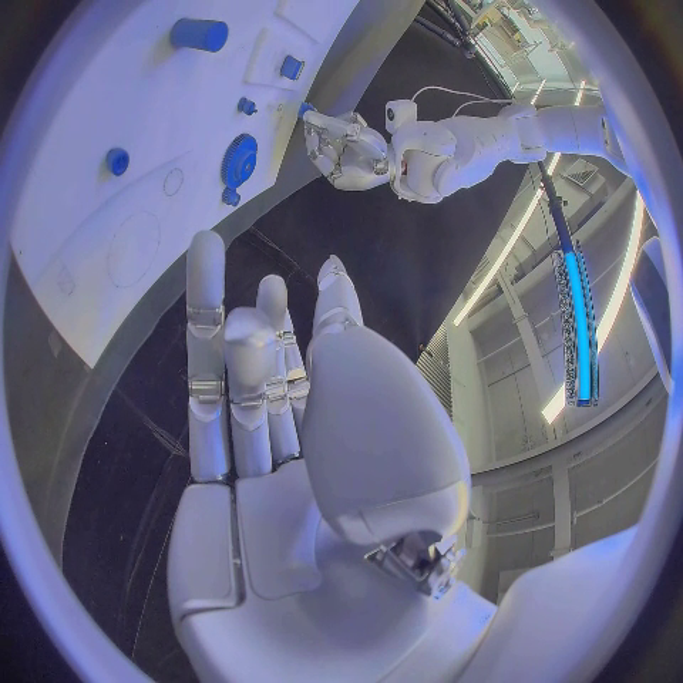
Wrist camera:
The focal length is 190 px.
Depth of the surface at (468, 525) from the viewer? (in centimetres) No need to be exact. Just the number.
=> 114
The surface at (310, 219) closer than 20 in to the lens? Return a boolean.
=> False
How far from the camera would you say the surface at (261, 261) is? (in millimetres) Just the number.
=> 834
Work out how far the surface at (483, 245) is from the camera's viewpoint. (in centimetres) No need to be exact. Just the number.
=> 98
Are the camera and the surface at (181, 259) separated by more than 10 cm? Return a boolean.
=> True
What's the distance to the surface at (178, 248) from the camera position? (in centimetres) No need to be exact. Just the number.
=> 18
